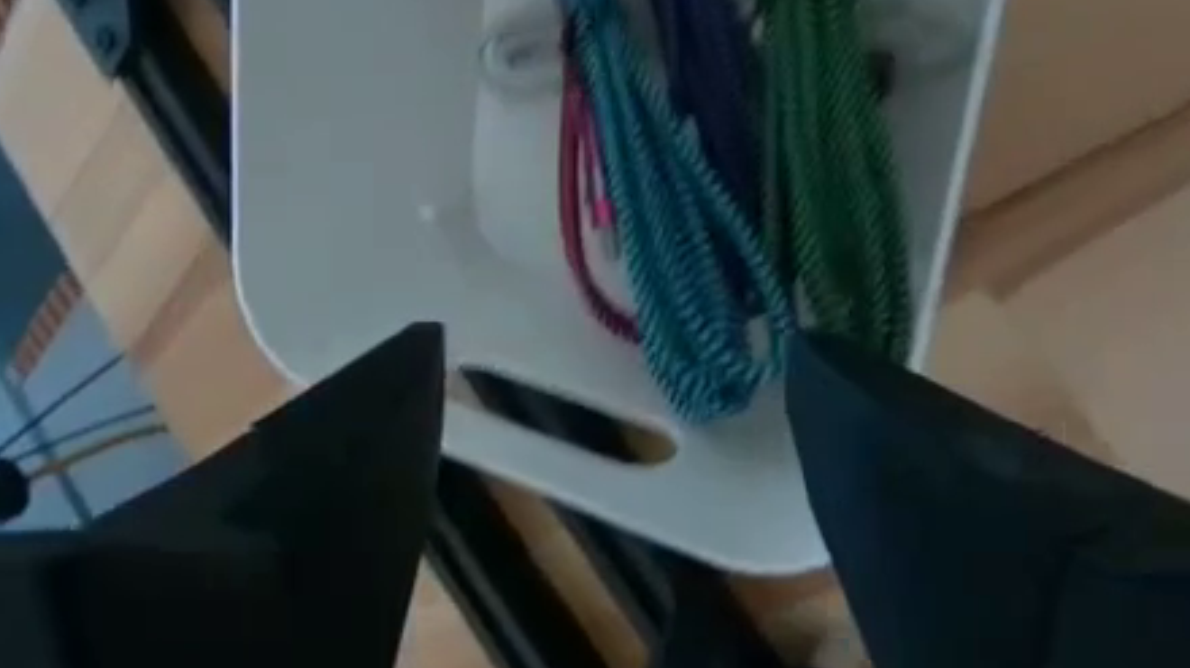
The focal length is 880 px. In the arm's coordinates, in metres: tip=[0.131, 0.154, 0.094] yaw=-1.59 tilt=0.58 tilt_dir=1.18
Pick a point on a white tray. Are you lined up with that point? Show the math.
White tray: at (358, 52)
Spot straight below the gripper: (784, 284)
Error right in the picture ≈ -0.096 m
Error up in the picture ≈ 0.045 m
Picture right, in the arm's axes = (cos(yaw), sin(yaw)) = (cos(-1.59), sin(-1.59)) = (-0.019, -1.000)
Picture up, in the arm's axes = (-sin(yaw), cos(yaw)) = (1.000, -0.019)
Move = error right · picture right + error up · picture up = -0.096 · (-0.019, -1.000) + 0.045 · (1.000, -0.019) = (0.047, 0.095) m
New position = tip + move = (0.131, 0.154) + (0.047, 0.095) = (0.178, 0.249) m
Distance to move = √(0.047² + 0.095²) = 0.106 m
Lined up (within 0.02 m)? 0.106 ≥ 0.02, so no
